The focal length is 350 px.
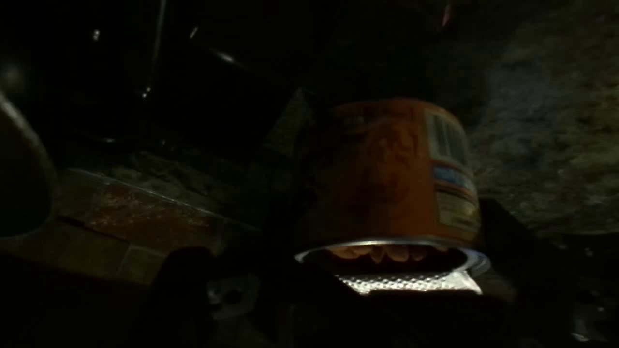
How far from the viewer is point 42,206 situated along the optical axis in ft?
0.419

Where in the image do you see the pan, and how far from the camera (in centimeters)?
(41,160), 10.3 centimeters

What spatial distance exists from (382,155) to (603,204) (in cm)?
21.9

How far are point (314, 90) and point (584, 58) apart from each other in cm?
12.9

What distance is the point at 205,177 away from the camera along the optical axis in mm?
273

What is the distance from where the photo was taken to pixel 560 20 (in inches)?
5.99

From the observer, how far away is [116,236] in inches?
10.88

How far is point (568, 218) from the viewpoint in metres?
0.267

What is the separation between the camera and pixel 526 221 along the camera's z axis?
0.276 m

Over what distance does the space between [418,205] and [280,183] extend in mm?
165

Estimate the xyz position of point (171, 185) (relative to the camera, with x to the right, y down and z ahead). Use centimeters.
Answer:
(-11.6, 0.9, 29.3)

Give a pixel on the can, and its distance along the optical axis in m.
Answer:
(381, 179), 0.123 m

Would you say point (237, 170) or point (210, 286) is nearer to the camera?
point (210, 286)

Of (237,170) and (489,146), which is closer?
(489,146)

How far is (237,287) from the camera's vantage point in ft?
0.376

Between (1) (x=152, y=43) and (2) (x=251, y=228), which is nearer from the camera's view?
(1) (x=152, y=43)

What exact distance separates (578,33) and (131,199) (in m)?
0.311

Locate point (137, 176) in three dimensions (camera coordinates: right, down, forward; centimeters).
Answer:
(-14.2, 0.1, 28.9)

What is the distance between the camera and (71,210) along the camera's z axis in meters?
0.271
